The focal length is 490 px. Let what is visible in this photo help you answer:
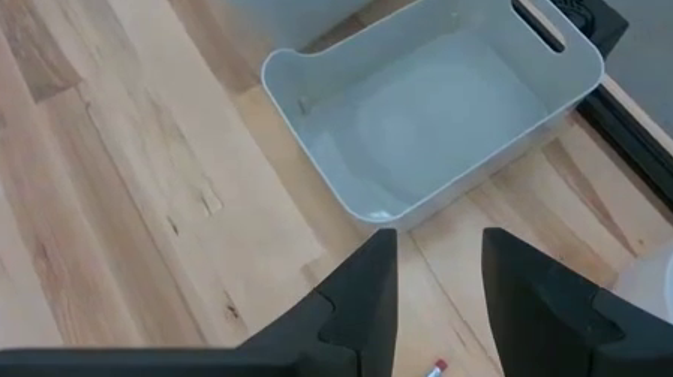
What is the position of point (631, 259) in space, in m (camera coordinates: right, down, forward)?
(0.210, 0.051, 0.328)

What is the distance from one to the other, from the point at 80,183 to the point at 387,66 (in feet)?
0.830

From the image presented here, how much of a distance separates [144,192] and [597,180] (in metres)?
0.341

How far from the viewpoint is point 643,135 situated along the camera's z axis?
34.2 centimetres

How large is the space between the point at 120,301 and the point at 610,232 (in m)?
0.348

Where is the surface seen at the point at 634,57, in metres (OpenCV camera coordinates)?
(0.898, -0.394, 1.353)

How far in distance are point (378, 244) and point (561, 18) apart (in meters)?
0.296

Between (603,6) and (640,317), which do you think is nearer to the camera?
(640,317)

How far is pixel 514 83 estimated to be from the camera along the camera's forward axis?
0.383 metres

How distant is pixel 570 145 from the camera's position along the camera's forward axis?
361mm

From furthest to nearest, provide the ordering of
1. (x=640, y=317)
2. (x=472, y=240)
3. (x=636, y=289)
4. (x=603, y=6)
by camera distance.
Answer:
(x=603, y=6) → (x=472, y=240) → (x=636, y=289) → (x=640, y=317)

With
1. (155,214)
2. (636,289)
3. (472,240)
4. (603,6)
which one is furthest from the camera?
(603,6)

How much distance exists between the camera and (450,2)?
37.5cm

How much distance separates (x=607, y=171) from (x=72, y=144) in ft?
1.362

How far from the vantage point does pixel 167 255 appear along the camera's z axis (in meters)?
0.362

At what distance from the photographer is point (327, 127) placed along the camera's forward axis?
0.384m

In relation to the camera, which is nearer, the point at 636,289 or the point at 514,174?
the point at 636,289

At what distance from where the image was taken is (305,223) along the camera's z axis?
361 mm

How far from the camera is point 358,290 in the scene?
0.076m

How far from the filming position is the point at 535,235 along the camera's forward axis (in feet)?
1.117

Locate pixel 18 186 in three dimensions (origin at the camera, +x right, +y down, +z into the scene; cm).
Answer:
(-23.7, -0.3, 39.2)

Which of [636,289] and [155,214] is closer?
[636,289]

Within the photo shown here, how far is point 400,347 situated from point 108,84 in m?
0.313
